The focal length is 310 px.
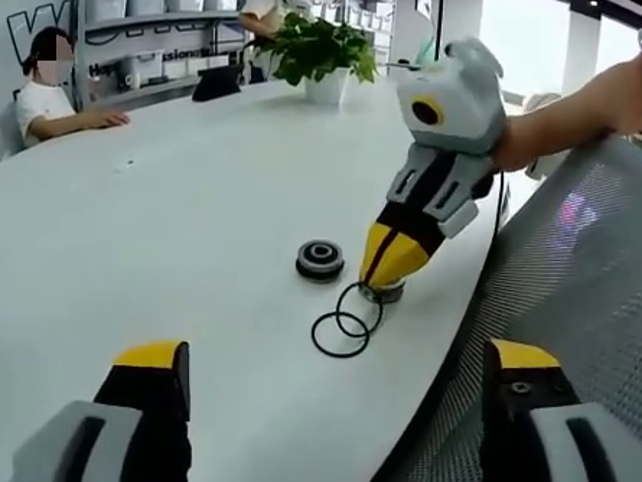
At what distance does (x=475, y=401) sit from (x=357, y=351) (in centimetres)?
9.8

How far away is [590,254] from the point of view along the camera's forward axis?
0.164 meters

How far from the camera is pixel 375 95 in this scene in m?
1.095

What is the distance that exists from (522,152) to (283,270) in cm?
25.3

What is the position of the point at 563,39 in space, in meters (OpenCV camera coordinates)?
(4.084, -3.315, 3.057)

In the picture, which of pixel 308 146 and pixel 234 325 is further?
pixel 308 146

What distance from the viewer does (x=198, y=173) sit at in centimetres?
46.2

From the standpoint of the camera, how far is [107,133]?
69.3cm

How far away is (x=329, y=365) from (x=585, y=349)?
173 mm

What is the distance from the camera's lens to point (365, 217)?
1.214ft

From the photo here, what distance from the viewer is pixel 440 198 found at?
0.691 feet

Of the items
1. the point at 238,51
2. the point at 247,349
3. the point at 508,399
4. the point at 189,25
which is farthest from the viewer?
the point at 238,51

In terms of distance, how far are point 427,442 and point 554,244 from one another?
0.664 ft

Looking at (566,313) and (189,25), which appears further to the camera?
(189,25)

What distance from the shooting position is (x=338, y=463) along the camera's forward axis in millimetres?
151

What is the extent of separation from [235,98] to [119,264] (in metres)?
0.898

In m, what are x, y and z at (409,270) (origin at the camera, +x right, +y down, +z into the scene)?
(0.064, 0.023, 0.218)

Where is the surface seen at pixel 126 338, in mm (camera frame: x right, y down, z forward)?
(-165, 86, 211)

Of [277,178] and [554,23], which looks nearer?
[277,178]

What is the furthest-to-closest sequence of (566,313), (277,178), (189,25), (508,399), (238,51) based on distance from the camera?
(238,51), (189,25), (277,178), (566,313), (508,399)

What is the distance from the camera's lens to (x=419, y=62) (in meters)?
1.898

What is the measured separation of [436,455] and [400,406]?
4.6 cm

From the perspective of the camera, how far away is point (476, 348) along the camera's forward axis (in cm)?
22.5
